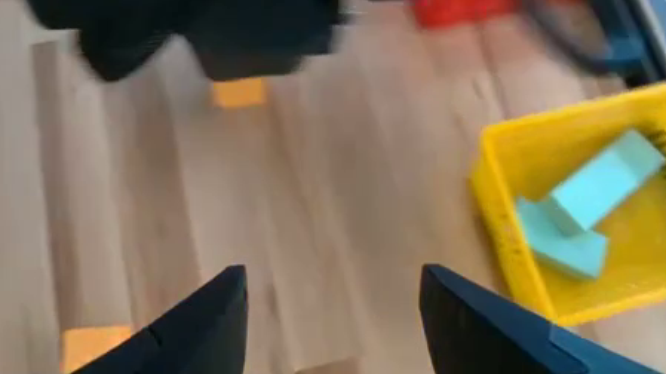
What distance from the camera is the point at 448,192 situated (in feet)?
1.060

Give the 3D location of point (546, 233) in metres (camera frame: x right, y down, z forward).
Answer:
(0.130, 0.029, 0.303)

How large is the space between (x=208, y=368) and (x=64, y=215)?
261 mm

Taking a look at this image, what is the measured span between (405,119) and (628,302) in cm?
16.6

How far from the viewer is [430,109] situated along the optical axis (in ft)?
1.108

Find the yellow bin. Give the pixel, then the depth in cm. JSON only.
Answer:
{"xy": [613, 217], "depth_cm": 32.9}

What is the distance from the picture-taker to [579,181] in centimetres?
30.6

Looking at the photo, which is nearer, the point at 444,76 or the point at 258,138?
the point at 258,138

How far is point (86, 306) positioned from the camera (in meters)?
0.273

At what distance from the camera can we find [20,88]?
0.993 ft

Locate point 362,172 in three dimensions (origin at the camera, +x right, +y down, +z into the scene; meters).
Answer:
(0.019, -0.009, 0.319)

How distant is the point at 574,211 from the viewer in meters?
0.297

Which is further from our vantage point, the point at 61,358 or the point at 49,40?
the point at 49,40

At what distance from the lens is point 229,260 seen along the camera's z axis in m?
0.292

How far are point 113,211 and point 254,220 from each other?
0.088 meters

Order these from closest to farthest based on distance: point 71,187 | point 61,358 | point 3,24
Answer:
point 61,358
point 71,187
point 3,24

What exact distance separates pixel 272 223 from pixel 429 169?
0.110m

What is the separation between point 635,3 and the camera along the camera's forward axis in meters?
0.365
